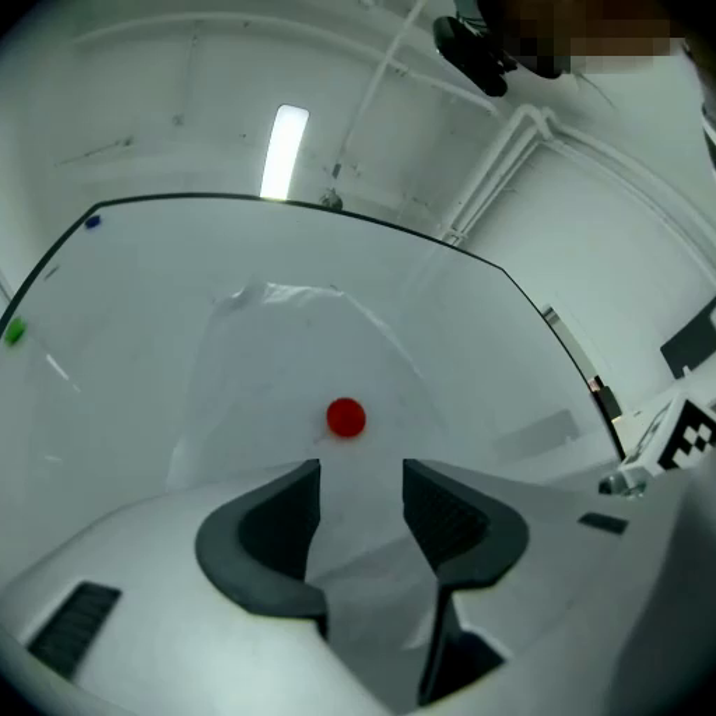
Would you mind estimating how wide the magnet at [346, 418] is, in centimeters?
roughly 2.9 centimeters

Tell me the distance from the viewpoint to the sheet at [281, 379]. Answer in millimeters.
roughly 151 millimeters

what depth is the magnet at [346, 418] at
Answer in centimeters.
roughly 14.8 centimeters

